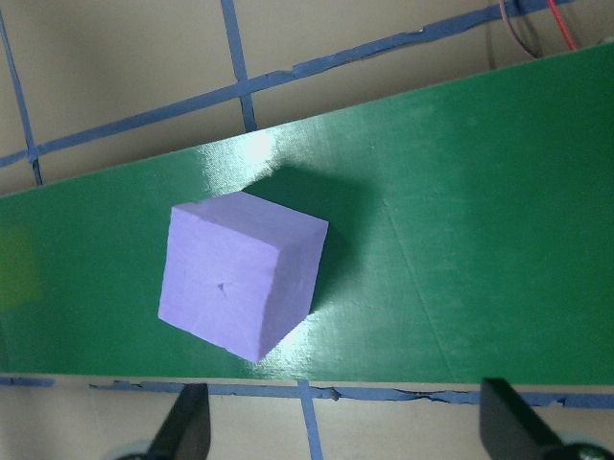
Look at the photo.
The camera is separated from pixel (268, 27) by 31 centimeters.
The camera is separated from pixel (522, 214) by 21 centimeters.
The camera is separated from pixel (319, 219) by 24 centimeters.
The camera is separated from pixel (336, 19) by 29 centimeters.
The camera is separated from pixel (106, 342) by 33 centimeters.
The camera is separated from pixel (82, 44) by 38 centimeters.
